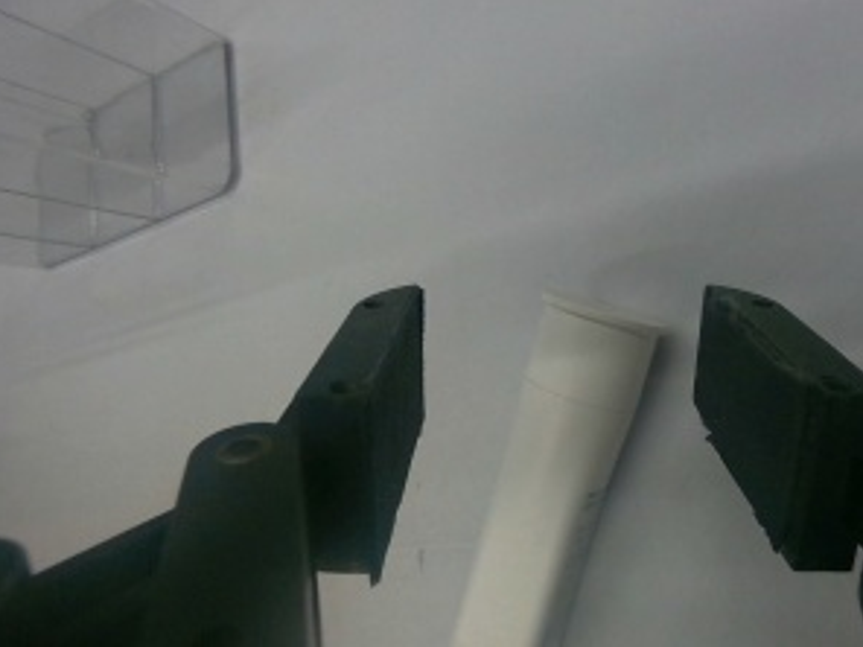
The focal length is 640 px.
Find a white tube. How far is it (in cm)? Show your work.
Position in the image: (596, 345)
Edges: (502, 469), (600, 496)
Size in pixels = sqrt((600 - 502)^2 + (496 - 469)^2) = 102 px
True size: about 2.2 cm
Distance from the camera = focal length * true size / size in pixels = 640 * 2.2 / 102 = 13.8 cm
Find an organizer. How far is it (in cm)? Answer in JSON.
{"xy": [62, 112], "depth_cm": 24.5}
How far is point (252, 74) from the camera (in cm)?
21.7
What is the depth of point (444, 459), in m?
0.17
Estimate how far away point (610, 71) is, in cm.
15.5
